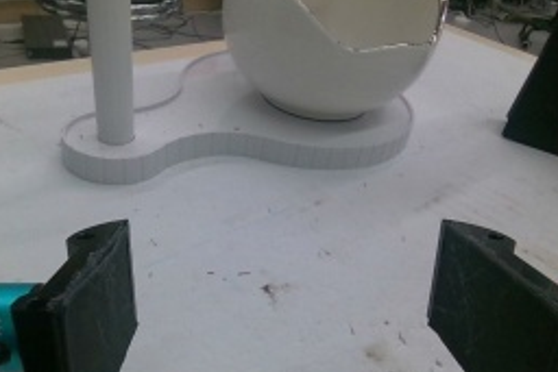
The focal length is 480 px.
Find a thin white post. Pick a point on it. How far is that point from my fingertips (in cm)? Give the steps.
Where the fingertips would meet: at (282, 279), depth ≈ 11.4 cm
Thin white post: at (112, 25), depth ≈ 22.2 cm
Ahead = object depth - fingertip depth = 22.2 - 11.4 = 10.8 cm
Right of the fingertips ≈ -7.1 cm
Down from the fingertips ≈ -11.3 cm
Distance = sqrt(ahead^2 + right^2 + down^2) = sqrt(10.8^2 + (-7.1)^2 + (-11.3)^2) = 17.2 cm
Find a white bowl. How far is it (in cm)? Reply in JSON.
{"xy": [330, 44], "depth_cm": 25.3}
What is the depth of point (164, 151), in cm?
26.6
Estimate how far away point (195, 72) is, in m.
0.353
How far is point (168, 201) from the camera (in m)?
0.248
